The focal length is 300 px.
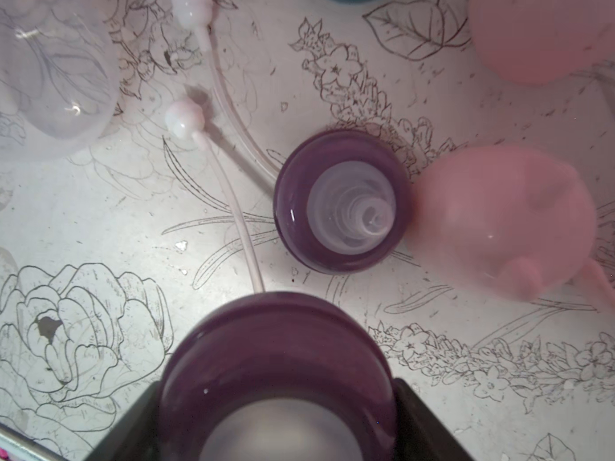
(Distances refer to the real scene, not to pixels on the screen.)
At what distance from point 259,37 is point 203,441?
15.9 centimetres

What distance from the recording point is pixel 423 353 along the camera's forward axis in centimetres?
18.1

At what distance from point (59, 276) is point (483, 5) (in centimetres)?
25.4

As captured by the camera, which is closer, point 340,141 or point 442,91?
point 340,141

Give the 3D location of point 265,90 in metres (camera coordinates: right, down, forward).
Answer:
(-0.022, -0.067, 0.153)

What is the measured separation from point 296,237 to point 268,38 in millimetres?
94

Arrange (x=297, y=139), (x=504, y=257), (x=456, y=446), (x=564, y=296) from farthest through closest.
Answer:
(x=564, y=296) → (x=297, y=139) → (x=504, y=257) → (x=456, y=446)

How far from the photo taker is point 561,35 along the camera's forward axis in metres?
0.128

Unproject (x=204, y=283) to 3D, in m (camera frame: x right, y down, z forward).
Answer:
(-0.060, 0.028, 0.166)

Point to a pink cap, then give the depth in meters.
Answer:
(503, 224), 0.125 meters

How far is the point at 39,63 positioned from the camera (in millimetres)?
142

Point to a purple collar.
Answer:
(272, 345)

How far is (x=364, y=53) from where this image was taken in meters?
0.154

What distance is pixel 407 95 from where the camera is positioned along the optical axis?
0.519 feet

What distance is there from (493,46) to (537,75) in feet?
0.081

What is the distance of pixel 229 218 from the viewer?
0.162 meters

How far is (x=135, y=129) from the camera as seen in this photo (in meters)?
0.151

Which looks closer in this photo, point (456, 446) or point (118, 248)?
point (456, 446)

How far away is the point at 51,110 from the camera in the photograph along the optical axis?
0.478 feet
